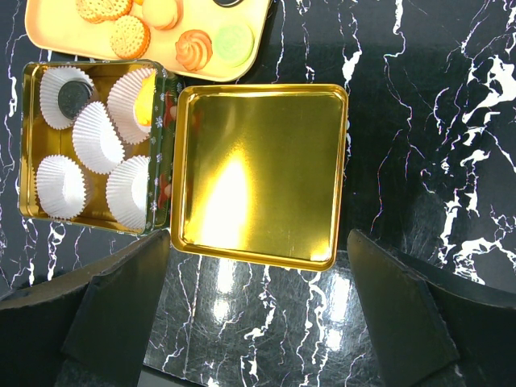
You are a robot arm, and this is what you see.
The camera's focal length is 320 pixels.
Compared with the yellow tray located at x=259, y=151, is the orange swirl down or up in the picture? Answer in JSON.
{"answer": "up"}

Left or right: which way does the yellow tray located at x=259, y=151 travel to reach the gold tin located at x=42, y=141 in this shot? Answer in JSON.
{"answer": "left"}

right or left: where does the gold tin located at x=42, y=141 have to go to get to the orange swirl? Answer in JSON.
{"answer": "right"}

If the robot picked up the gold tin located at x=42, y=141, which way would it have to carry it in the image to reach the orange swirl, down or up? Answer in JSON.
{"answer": "up"}

